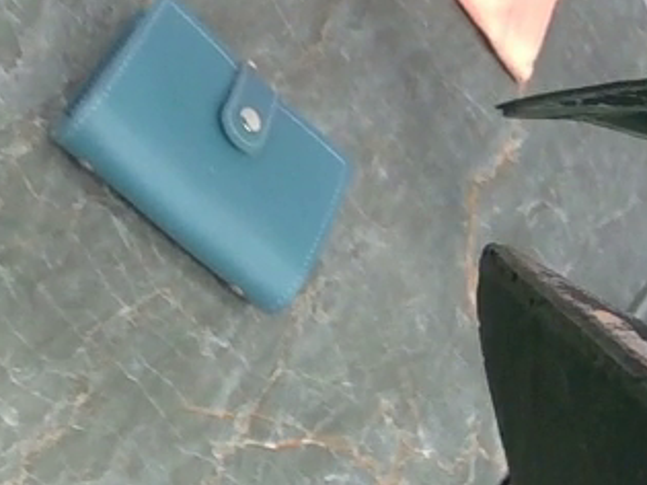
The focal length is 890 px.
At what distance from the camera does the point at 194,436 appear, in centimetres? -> 31.6 cm from the camera.
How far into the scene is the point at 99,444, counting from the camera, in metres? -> That's 0.290 m.
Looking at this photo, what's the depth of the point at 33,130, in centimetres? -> It's about 29.8 cm away.
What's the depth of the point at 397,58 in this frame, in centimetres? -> About 44.5 cm from the camera.
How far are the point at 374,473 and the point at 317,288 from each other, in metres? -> About 0.077 m apart.
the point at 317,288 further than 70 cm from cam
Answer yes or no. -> No
